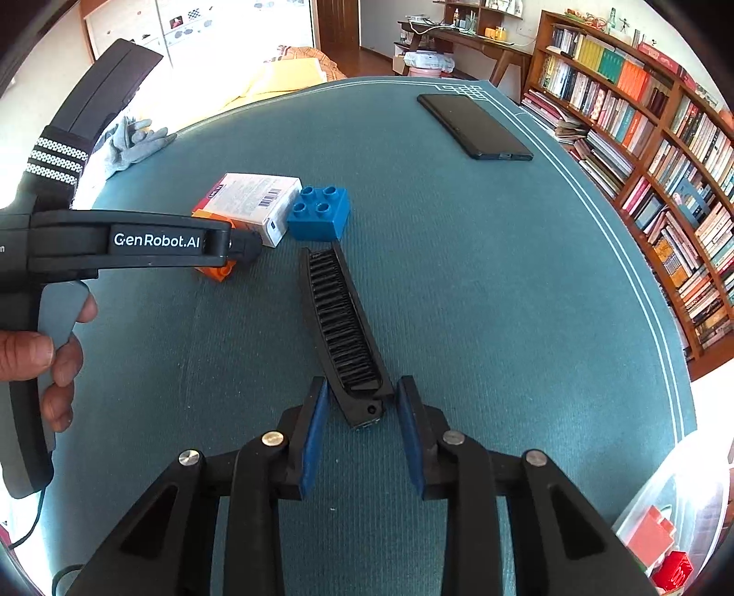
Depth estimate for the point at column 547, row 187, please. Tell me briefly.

Estimated at 20.1 cm.

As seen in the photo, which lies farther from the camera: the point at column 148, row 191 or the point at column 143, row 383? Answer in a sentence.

The point at column 148, row 191 is the farther one.

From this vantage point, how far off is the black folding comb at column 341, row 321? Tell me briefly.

Approximately 14.2 cm.

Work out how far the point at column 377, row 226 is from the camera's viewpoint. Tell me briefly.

18.0 cm from the camera.

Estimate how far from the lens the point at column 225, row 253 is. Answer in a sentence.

I'd estimate 10.4 cm.

